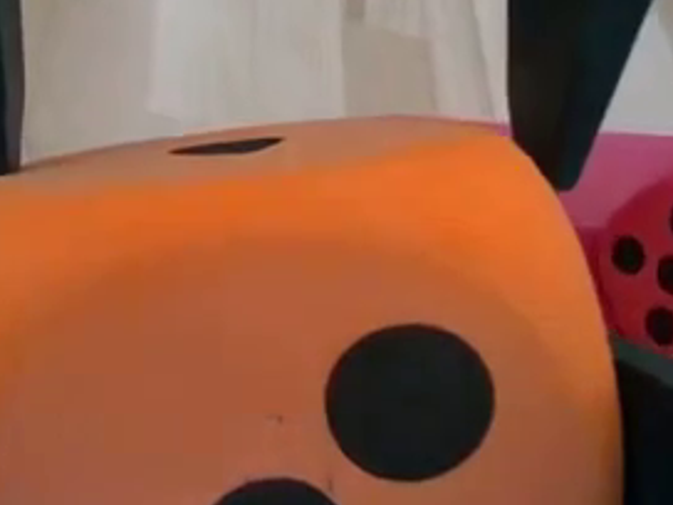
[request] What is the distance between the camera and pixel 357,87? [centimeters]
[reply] ~39.0 cm.
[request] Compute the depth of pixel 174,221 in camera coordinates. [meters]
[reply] ~0.081 m.
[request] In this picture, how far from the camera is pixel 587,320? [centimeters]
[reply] ~9.1 cm.
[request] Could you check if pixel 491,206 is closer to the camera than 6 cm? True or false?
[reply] False.
